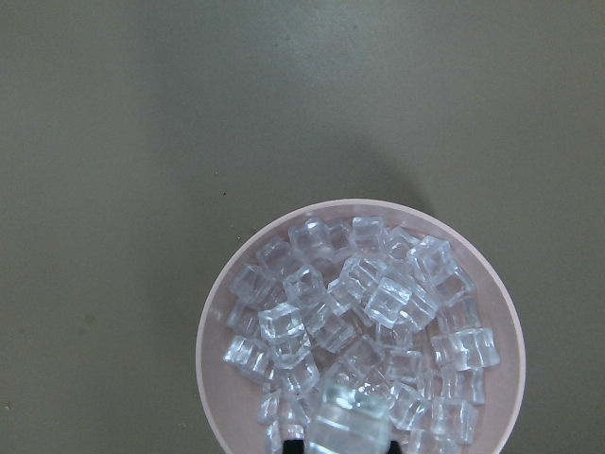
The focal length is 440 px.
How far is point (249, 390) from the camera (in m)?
0.32
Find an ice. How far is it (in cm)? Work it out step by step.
Location: (455, 415)
Endpoints: (432, 416), (475, 424)
Size in the image = √((475 - 432)² + (424 - 416)²) = 44 px
Physical size ≈ 2.7 cm
Distance = focal length × physical size / size in the image = 440 × 2.7 / 44 = 27.0 cm
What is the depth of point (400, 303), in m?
0.29
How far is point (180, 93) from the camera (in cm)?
37.0
